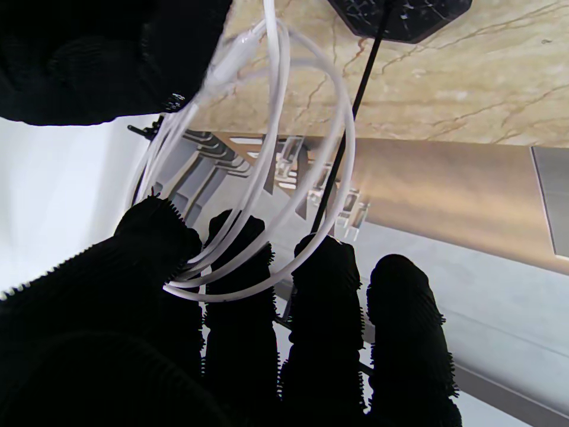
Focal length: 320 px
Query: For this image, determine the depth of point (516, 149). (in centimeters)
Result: ~45.1 centimetres
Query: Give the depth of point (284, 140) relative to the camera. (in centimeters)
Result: ~72.0 centimetres
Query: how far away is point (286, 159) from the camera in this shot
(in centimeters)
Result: ~70.6 centimetres
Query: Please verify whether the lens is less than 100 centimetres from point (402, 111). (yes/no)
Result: yes
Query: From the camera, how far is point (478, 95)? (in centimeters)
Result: ~34.5 centimetres
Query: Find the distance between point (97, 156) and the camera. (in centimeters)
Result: ~142.9 centimetres
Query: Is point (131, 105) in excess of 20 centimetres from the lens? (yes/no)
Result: no
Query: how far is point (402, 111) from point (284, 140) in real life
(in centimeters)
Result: ~33.1 centimetres
